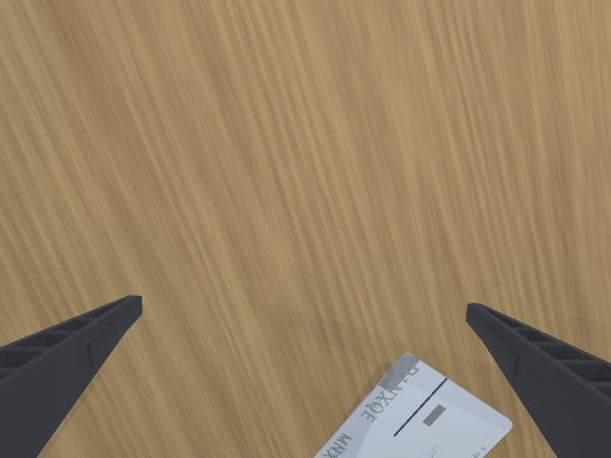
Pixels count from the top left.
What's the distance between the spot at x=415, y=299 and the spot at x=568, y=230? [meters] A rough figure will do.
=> My estimate is 0.06 meters.
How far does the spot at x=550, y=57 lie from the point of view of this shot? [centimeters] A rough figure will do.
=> Roughly 13 centimeters.
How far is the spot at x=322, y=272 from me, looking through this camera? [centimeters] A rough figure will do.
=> I'd say 15 centimeters.
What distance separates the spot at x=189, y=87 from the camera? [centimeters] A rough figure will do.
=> The spot at x=189, y=87 sits about 13 centimeters away.
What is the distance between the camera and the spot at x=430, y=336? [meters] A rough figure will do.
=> Roughly 0.15 meters.
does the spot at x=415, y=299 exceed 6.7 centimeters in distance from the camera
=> yes
